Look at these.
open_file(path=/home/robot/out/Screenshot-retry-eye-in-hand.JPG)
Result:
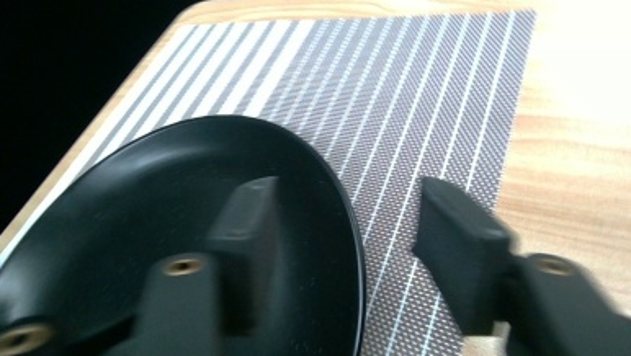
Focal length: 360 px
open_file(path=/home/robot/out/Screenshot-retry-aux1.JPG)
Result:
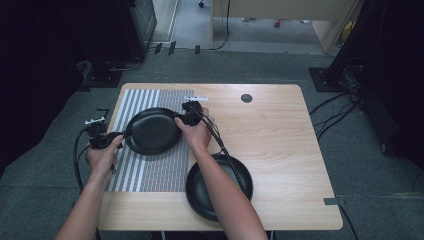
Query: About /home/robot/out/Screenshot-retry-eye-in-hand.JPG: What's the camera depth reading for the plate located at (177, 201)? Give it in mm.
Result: ~213 mm
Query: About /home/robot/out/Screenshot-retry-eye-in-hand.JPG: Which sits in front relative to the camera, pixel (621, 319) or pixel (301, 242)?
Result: pixel (621, 319)
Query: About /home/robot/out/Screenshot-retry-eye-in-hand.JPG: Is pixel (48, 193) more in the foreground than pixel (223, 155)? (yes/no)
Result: no
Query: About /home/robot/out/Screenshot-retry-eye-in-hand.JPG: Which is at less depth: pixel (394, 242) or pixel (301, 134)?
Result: pixel (394, 242)
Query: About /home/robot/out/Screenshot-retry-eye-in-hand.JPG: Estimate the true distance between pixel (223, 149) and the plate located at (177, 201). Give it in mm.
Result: ~42 mm
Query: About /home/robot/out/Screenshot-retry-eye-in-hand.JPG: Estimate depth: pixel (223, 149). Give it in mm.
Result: ~212 mm
